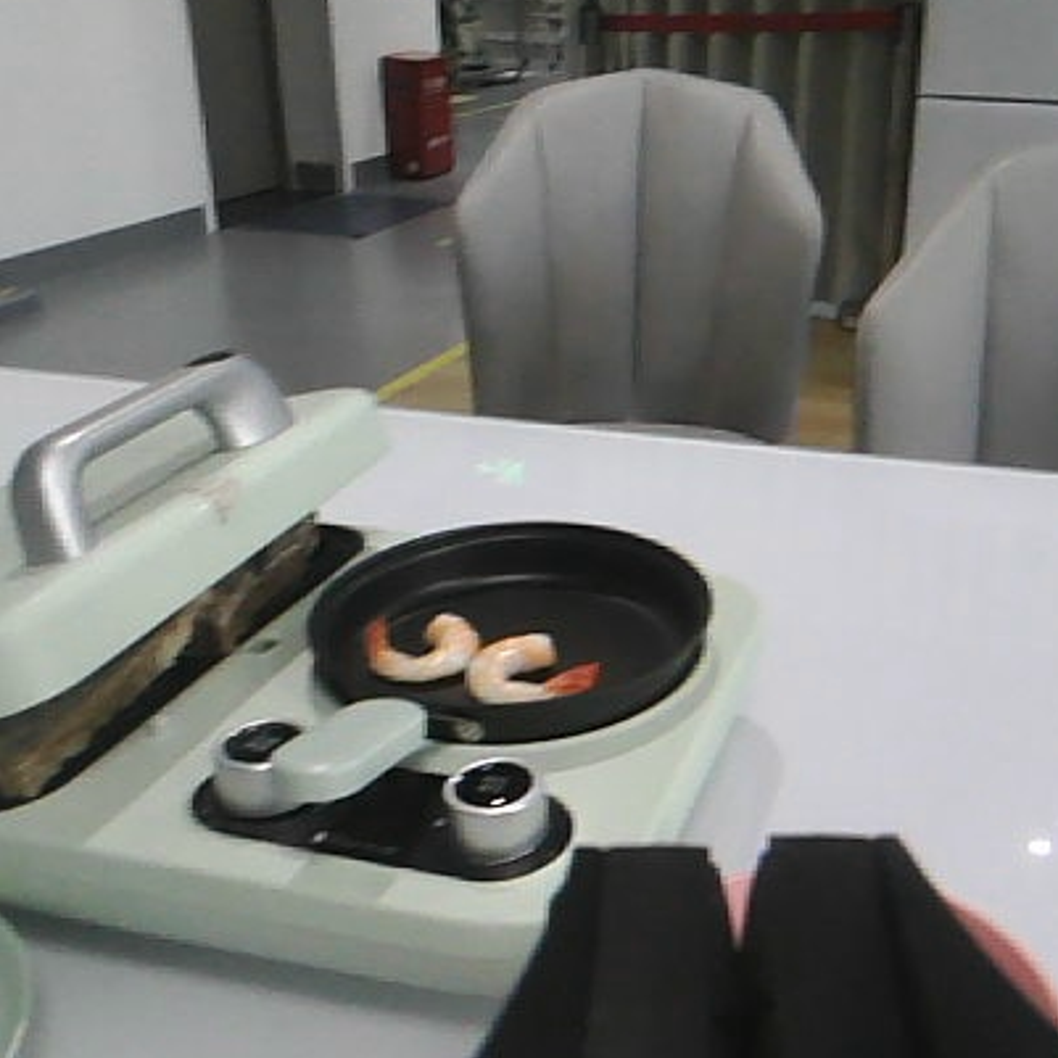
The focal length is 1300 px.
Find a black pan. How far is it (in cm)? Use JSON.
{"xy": [623, 602], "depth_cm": 58.8}
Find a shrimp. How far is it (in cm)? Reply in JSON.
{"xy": [455, 639], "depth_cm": 53.7}
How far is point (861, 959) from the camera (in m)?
0.096
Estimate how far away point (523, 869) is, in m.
0.414
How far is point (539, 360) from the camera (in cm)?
181.0
